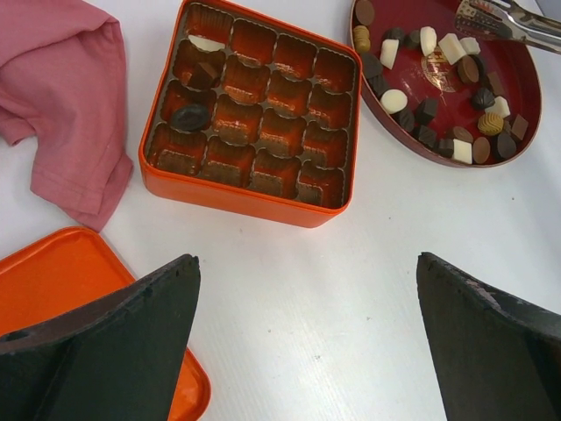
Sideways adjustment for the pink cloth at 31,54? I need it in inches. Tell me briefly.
My estimate is 8.3 inches to the left.

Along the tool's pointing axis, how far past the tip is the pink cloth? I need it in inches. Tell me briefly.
7.7 inches.

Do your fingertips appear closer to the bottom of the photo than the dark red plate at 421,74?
Yes.

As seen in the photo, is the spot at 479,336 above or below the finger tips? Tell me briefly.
In the photo, the spot at 479,336 is below the finger tips.

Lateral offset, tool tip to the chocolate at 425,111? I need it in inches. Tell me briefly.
That's 5.4 inches to the right.

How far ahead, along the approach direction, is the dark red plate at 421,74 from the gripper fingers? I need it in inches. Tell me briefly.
Approximately 14.4 inches.

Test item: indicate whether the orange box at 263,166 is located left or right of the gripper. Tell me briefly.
I'm going with left.

